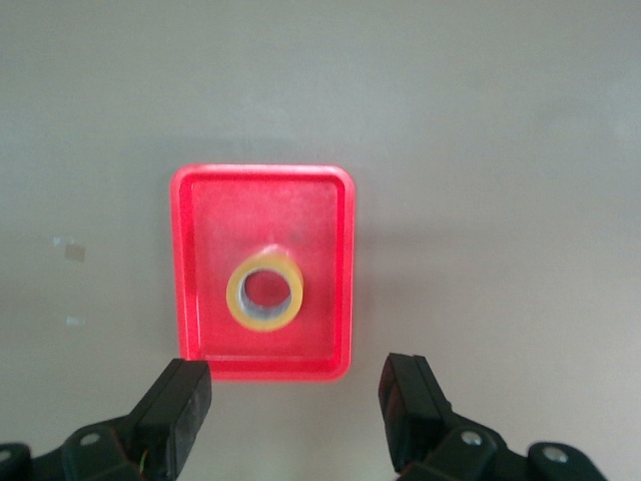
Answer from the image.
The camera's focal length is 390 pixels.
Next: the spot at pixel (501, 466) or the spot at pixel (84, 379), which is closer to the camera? the spot at pixel (501, 466)
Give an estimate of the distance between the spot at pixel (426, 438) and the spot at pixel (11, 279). about 27.0 in
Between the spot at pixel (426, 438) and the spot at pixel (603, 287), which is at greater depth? the spot at pixel (603, 287)
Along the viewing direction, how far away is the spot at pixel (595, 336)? about 24.9 in
